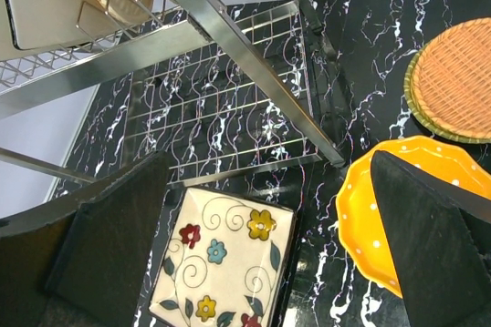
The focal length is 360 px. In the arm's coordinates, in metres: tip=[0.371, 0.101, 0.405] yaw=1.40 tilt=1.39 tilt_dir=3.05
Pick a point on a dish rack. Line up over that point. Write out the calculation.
Dish rack: pixel (191, 40)
Spot straight below the gripper: (395, 257)
Gap right in the image: about -0.082 m
Gap up in the image: about 0.124 m
Image right, in the arm's axes = (cos(yaw), sin(yaw)) = (cos(1.40), sin(1.40)) = (0.170, 0.985)
Image up, in the arm's axes = (-sin(yaw), cos(yaw)) = (-0.985, 0.170)
Move = gap right * image right + gap up * image up = -0.082 * (0.170, 0.985) + 0.124 * (-0.985, 0.170) = (-0.136, -0.060) m
Goal = tip + move = (0.371, 0.101) + (-0.136, -0.060) = (0.235, 0.041) m
Distance to move = sqrt((-0.136)^2 + (-0.060)^2) = 0.149 m
Lined up before moving (within 0.02 m)? 0.149 >= 0.02, so no
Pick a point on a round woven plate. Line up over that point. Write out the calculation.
Round woven plate: pixel (486, 77)
Spot straight below the gripper: (395, 257)
Gap right in the image: about 0.162 m
Gap up in the image: about 0.217 m
Image right, in the arm's axes = (cos(yaw), sin(yaw)) = (cos(1.40), sin(1.40)) = (0.170, 0.985)
Image up, in the arm's axes = (-sin(yaw), cos(yaw)) = (-0.985, 0.170)
Move = gap right * image right + gap up * image up = 0.162 * (0.170, 0.985) + 0.217 * (-0.985, 0.170) = (-0.186, 0.196) m
Goal = tip + move = (0.371, 0.101) + (-0.186, 0.196) = (0.185, 0.297) m
Distance to move = sqrt((-0.186)^2 + 0.196^2) = 0.270 m
Lined up before moving (within 0.02 m)? 0.270 >= 0.02, so no
